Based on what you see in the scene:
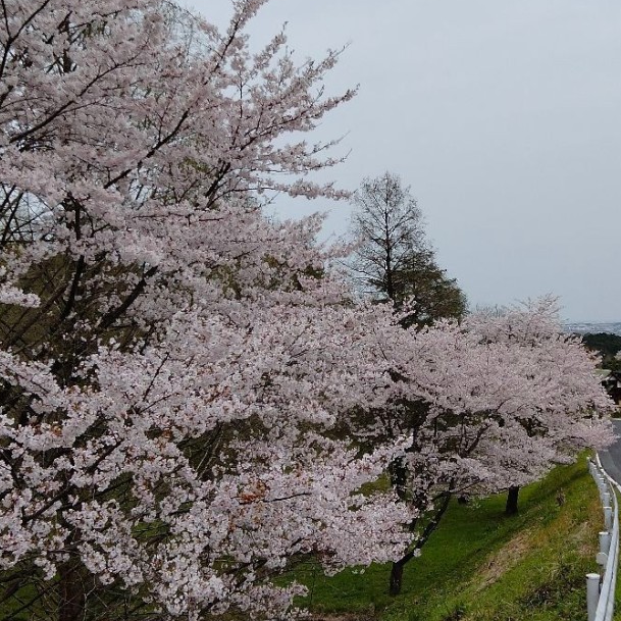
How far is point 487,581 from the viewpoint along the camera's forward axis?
12602 mm

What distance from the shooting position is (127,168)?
6889 mm

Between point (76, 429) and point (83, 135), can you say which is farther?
point (83, 135)

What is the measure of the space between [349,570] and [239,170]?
46.4ft

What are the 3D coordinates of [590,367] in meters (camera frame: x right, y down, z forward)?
(11.64, 2.35, 30.06)

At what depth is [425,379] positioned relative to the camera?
16.8m

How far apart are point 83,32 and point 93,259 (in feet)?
7.81

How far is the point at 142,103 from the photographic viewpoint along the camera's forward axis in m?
6.90

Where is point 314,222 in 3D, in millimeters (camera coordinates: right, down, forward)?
(54, -1038, 8582)

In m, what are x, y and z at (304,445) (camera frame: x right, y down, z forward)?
(-0.06, 1.55, 8.77)

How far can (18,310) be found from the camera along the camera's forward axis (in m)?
8.62

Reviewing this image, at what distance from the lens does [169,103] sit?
7.10 meters

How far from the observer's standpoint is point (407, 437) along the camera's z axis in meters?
8.39

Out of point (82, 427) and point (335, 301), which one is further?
point (335, 301)

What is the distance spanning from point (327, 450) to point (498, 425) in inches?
402

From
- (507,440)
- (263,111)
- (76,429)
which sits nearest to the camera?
(76,429)

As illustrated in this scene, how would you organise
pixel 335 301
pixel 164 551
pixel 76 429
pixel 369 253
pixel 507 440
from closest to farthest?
pixel 76 429 < pixel 164 551 < pixel 335 301 < pixel 507 440 < pixel 369 253

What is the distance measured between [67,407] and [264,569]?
3292 millimetres

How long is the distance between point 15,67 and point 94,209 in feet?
4.84

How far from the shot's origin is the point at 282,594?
742 centimetres

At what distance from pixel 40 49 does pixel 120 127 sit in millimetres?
950

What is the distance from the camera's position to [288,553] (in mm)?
6622

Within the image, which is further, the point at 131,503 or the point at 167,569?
the point at 131,503
